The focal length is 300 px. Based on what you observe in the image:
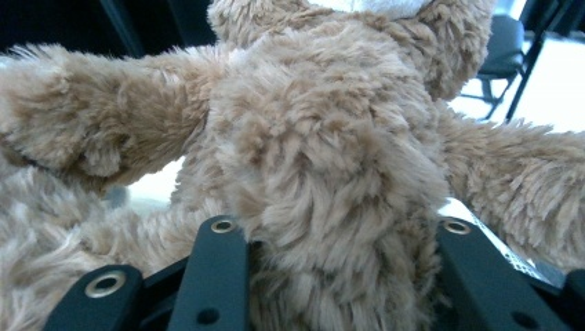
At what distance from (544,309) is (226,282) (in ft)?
0.179

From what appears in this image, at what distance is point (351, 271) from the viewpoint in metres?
0.065

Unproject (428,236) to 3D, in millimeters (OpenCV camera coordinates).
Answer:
(31, 16, 69)

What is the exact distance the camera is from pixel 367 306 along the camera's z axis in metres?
0.065

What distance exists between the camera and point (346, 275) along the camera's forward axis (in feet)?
0.213

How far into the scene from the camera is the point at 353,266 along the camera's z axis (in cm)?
6.5

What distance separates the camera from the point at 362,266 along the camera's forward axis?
65mm

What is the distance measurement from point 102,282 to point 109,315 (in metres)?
0.010

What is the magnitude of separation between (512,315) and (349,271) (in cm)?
2.9

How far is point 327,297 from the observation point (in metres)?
0.065

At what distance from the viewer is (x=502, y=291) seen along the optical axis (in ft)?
0.173

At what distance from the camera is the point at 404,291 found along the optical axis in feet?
0.214

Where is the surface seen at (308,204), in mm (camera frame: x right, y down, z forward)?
(4, 9, 69)

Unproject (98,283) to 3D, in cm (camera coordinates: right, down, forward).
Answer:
(-3.7, 2.3, 5.8)

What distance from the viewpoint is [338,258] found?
65mm
